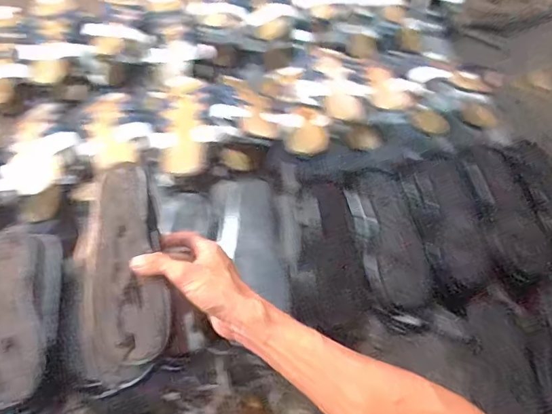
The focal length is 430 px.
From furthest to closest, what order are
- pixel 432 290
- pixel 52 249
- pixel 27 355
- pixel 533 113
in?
pixel 533 113 → pixel 432 290 → pixel 52 249 → pixel 27 355

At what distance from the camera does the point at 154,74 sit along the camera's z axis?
85.3 cm

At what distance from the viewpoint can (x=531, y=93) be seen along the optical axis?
3.335ft

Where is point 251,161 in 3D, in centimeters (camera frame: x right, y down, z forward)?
(-4.2, -7.9, 74.1)

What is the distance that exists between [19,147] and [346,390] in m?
0.599

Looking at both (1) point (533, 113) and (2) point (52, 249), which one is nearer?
(2) point (52, 249)

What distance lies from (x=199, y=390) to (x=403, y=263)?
354 mm

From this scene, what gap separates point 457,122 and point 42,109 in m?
0.753

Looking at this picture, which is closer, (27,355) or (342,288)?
(27,355)

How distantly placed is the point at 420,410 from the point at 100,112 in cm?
62.6

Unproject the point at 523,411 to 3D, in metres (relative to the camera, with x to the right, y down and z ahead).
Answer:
(0.341, 0.283, 0.613)

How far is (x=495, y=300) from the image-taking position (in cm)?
66.7

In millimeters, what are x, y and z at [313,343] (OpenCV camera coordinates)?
(34, 126, 402)

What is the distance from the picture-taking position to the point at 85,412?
56.1 centimetres

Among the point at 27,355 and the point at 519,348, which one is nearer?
the point at 27,355

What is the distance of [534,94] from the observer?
3.307 feet

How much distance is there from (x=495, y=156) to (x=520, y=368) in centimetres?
37.4

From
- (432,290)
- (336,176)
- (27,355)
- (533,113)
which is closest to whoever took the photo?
(27,355)

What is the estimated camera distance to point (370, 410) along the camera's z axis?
375 mm

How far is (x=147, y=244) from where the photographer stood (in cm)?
48.5

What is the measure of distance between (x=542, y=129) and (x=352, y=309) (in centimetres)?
69.1

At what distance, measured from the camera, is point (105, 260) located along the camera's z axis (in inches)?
18.71

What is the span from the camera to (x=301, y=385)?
0.402m
